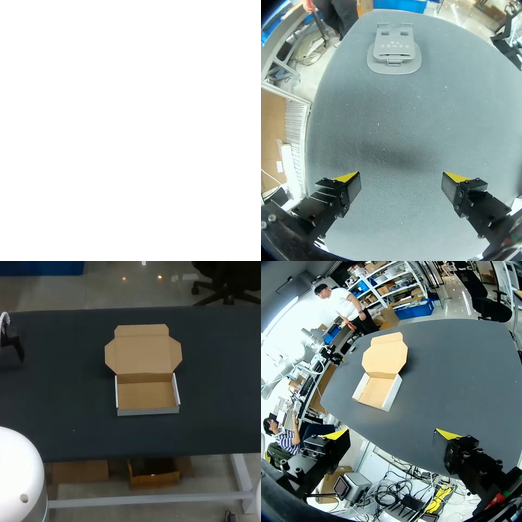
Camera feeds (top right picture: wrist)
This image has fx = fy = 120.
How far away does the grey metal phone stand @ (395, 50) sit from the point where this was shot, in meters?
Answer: 0.133 meters.
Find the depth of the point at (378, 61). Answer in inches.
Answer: 6.0 inches.
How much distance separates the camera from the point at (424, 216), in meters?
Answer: 0.139 meters.
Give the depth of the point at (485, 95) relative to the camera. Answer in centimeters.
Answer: 15.2 centimeters.
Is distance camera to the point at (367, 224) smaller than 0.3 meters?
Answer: Yes.
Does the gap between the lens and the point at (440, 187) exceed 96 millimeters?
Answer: Yes.
